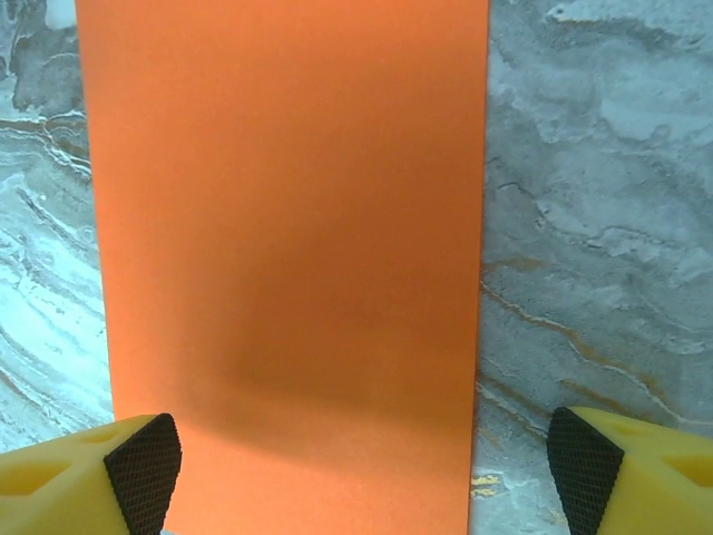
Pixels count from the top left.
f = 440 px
Q1. Give the end-effector-frame move to the orange sheet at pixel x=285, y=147, all three parts.
A1. 1.7 cm left, then 5.4 cm up, then 3.2 cm forward

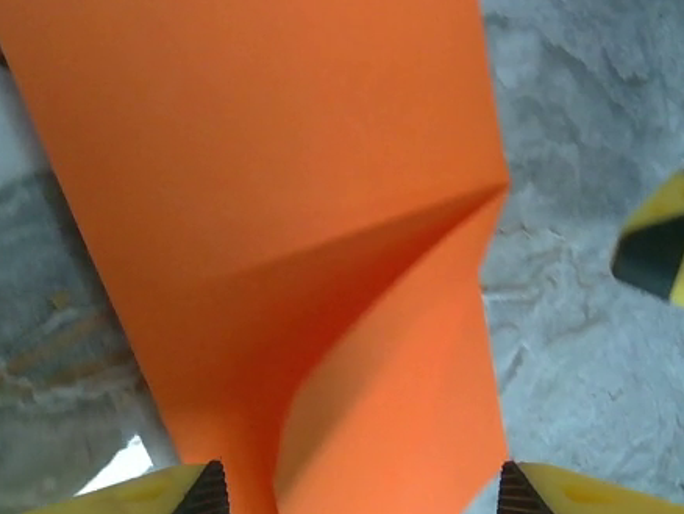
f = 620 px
Q2. Give the end-effector-frame move to the thin orange-red paper sheet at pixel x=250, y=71, all three parts.
A2. 2.0 cm left, then 5.6 cm up, then 4.3 cm forward

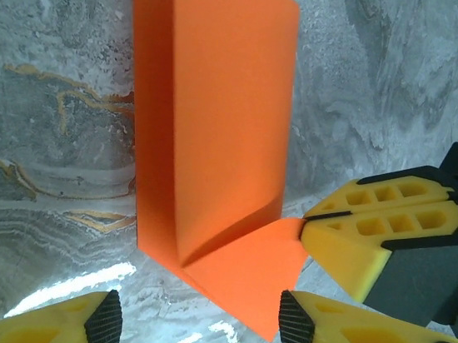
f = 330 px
Q3. Give the end-effector-frame move to the thin orange-red paper sheet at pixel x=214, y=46, all three parts.
A3. 0.4 cm right, then 6.7 cm up, then 4.8 cm forward

